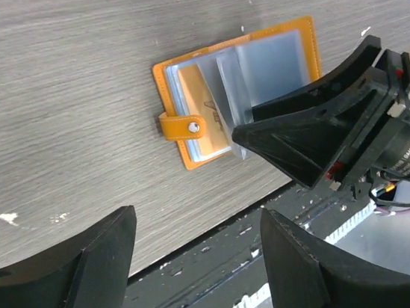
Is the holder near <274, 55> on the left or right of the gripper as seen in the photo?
Right
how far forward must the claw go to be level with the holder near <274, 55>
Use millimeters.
About 186 millimeters
